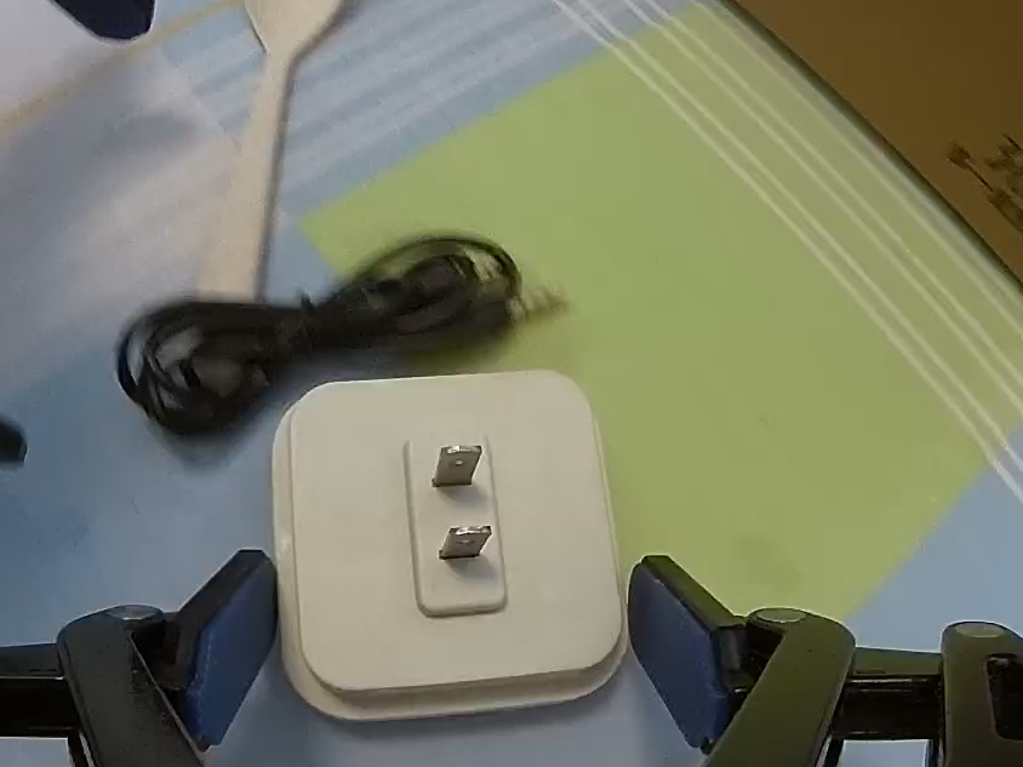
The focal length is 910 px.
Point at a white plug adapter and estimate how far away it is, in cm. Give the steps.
Location: (445, 543)
Edge pixels: (436, 377), (457, 713)
Span in pixels = sqrt((457 - 436)**2 + (713 - 377)**2) = 337 px
True span ~ 5.4 cm
Depth = focal length * true span / span in pixels = 910 * 5.4 / 337 = 14.6 cm
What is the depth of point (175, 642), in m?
0.096
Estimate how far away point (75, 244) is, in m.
0.204
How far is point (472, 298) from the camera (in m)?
0.191
